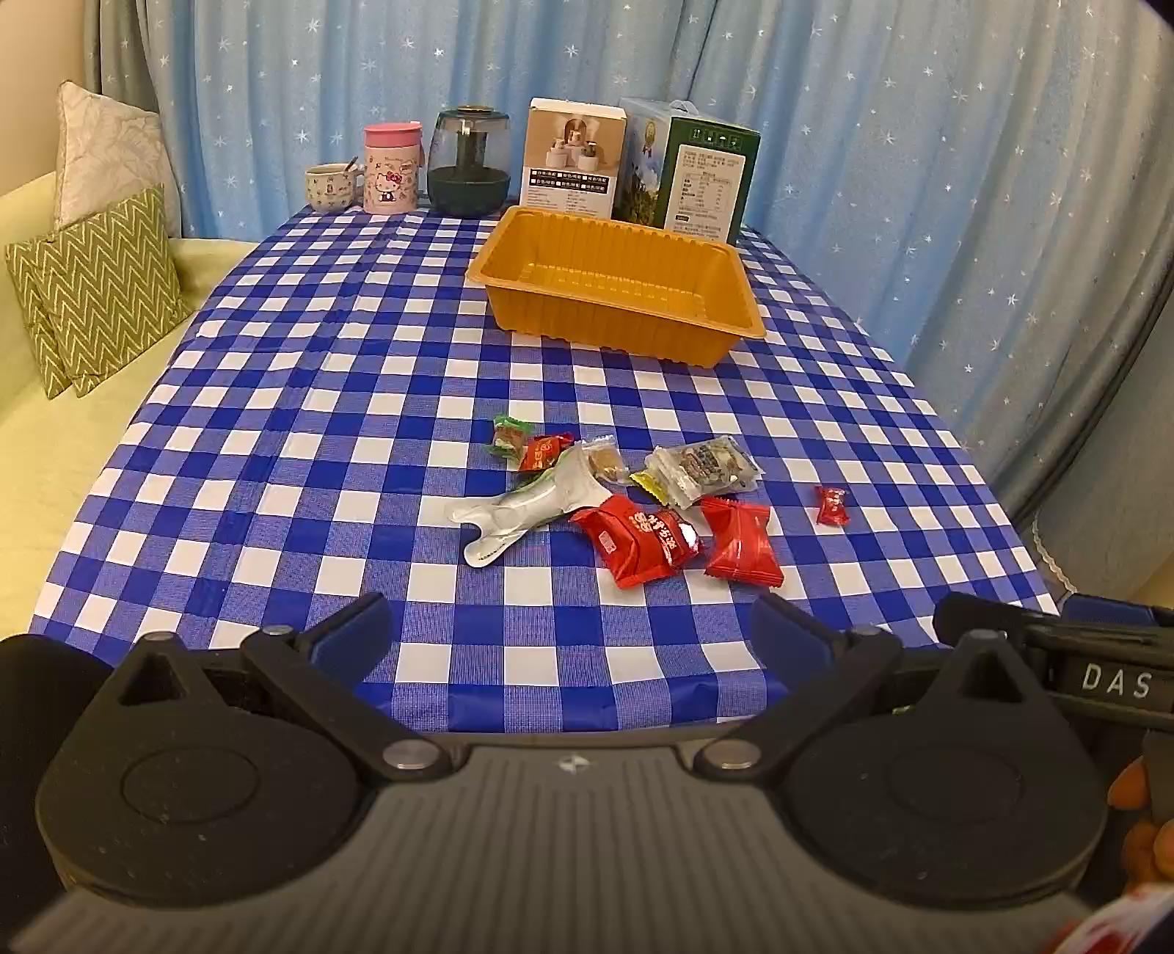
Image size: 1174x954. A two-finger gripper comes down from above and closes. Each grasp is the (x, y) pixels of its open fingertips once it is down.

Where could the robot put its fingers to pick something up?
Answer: [[804, 500], [850, 509]]

